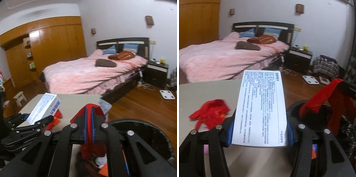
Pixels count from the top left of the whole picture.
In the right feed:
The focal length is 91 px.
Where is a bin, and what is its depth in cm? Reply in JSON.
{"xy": [294, 107], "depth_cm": 31.7}
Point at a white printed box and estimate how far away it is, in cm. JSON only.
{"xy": [261, 111], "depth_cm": 9.0}
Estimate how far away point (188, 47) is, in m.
1.250
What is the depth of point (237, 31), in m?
2.372
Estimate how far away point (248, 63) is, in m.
0.895
